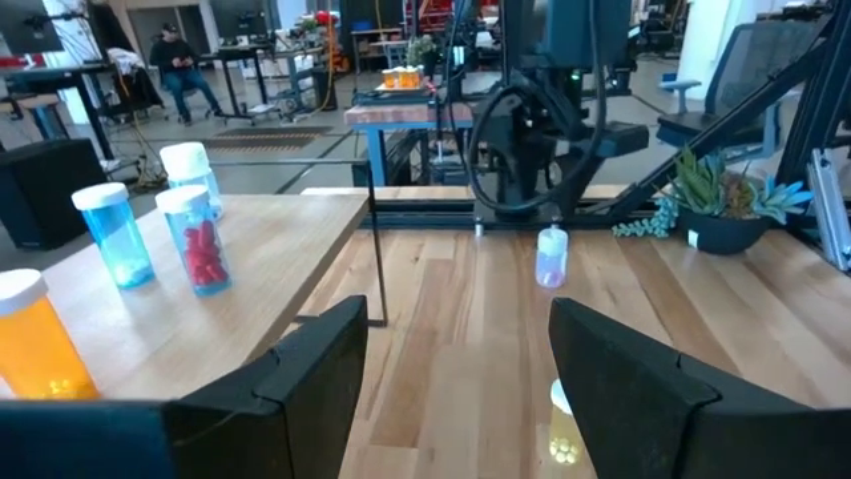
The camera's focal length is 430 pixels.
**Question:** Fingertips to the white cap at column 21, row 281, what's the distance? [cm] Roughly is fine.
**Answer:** Approx. 17 cm.

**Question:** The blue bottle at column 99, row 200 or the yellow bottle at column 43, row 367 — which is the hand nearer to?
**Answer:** The yellow bottle.

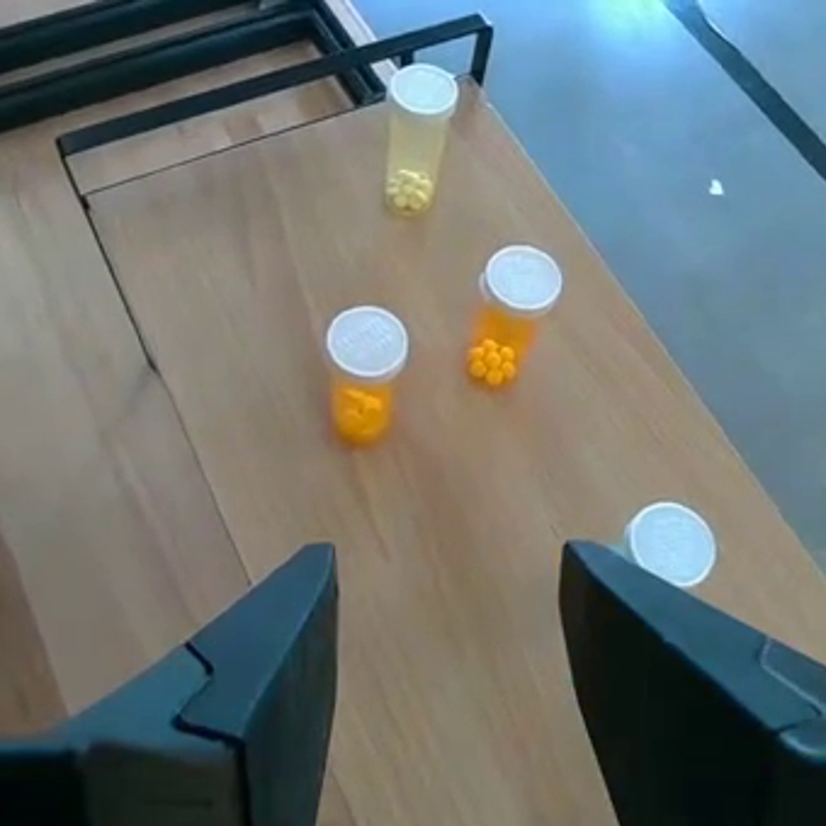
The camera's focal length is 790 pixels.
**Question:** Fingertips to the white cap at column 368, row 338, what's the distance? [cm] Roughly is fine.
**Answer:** Approx. 15 cm.

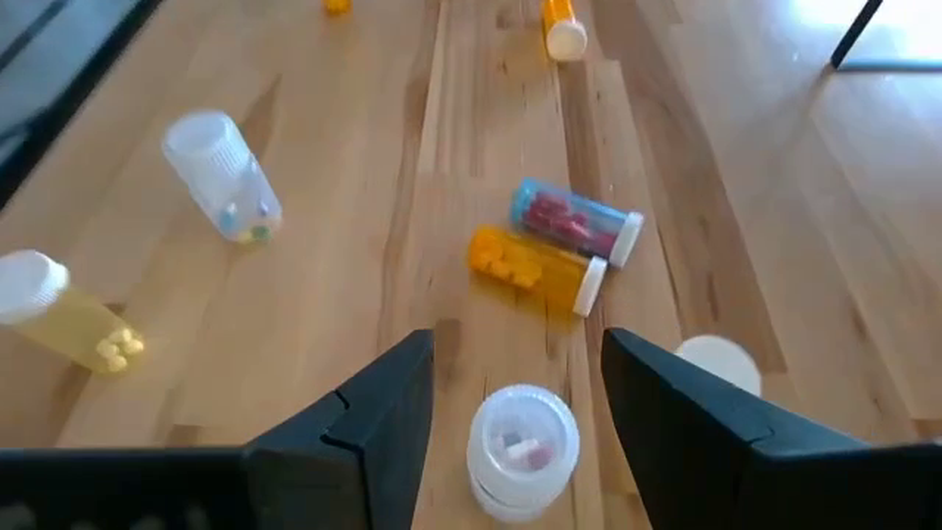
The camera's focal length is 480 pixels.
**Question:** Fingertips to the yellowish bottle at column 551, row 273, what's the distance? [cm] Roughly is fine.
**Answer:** Approx. 11 cm.

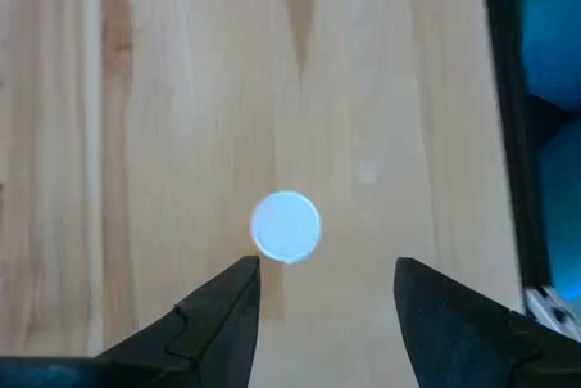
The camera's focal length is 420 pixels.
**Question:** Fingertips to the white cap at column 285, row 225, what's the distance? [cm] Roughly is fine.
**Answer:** Approx. 6 cm.

